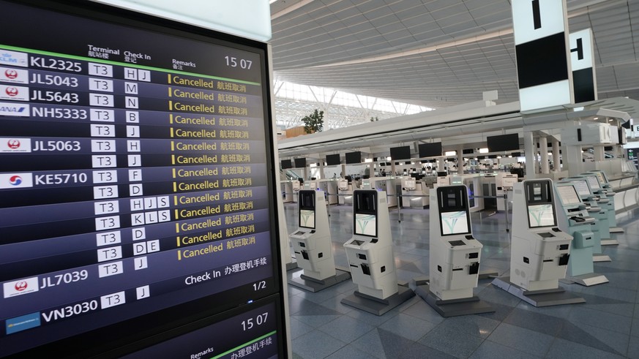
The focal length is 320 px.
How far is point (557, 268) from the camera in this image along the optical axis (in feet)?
15.2

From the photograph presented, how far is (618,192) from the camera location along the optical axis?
10.4 m

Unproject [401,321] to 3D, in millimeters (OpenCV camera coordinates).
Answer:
(1067, 1847, 4195)

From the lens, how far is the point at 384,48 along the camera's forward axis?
55.7 feet

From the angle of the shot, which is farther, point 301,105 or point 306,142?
point 301,105

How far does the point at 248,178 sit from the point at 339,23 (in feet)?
47.6

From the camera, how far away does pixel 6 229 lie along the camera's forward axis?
783mm

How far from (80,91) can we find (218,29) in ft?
1.64

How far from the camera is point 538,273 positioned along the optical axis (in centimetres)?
458

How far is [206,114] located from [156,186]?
32cm

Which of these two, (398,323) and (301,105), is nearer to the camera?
(398,323)

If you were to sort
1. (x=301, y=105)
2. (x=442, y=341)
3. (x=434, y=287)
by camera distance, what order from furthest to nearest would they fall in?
(x=301, y=105) > (x=434, y=287) > (x=442, y=341)

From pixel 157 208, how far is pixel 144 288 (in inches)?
9.8

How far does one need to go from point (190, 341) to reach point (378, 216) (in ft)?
13.1

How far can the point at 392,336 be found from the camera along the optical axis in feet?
12.5

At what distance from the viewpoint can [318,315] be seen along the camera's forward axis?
454cm

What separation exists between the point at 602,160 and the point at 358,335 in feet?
43.1

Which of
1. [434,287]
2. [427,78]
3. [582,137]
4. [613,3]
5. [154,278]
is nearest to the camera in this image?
[154,278]

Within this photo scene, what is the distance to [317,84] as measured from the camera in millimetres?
30922

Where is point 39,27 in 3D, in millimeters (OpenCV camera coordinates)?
(-740, -403, 854)

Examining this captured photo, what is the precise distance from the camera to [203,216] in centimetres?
115

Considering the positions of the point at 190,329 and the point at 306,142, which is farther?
the point at 306,142

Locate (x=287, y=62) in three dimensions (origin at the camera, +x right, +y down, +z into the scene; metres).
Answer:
(-2.00, -7.29, 20.06)
